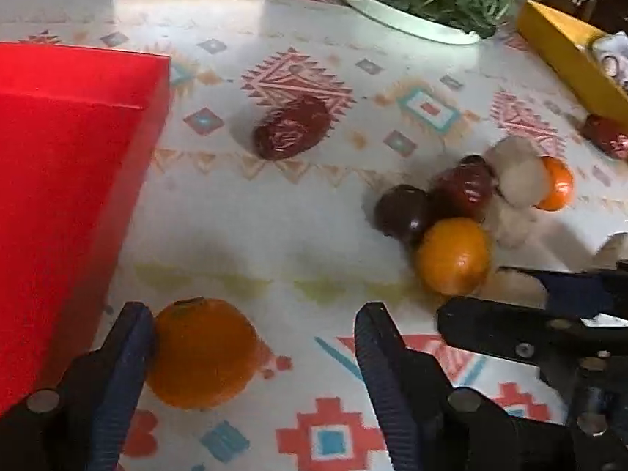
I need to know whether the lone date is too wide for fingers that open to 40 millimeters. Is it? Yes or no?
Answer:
No
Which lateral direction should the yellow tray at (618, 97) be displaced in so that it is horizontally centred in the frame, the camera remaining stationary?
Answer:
Left
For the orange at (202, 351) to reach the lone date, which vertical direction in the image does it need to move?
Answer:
Up
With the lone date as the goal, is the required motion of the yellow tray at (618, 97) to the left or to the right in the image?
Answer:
Left
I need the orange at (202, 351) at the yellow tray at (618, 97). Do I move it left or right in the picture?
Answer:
Right
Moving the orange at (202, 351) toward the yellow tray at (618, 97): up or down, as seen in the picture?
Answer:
Up
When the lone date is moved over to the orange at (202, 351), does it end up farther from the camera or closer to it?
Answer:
Closer
